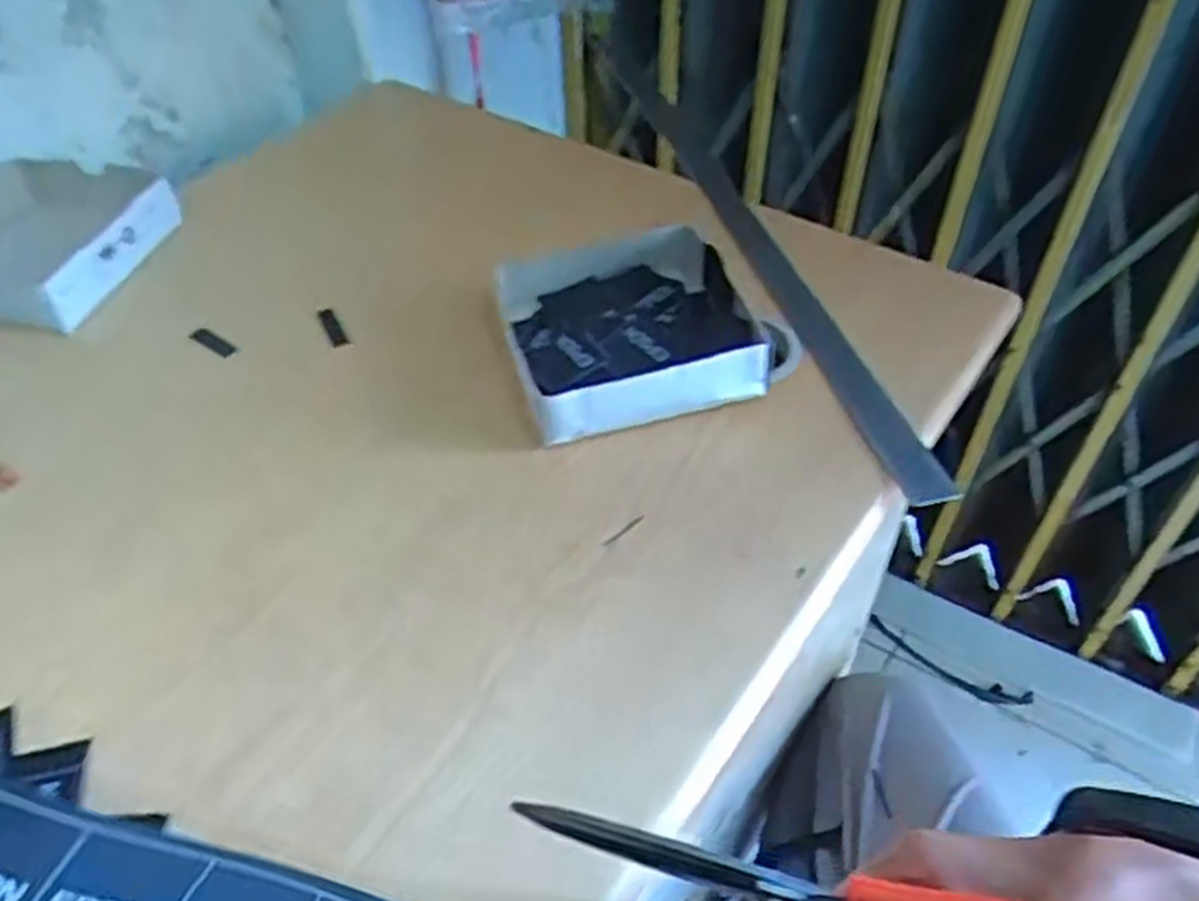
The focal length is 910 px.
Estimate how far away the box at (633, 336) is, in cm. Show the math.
Endpoints: (519, 380), (757, 322)
True span ≈ 14.5 cm
Span in pixels = sqrt((757 - 519)^2 + (380 - 322)^2) = 245 px
Depth = focal length * true span / span in pixels = 910 * 14.5 / 245 = 53.9 cm
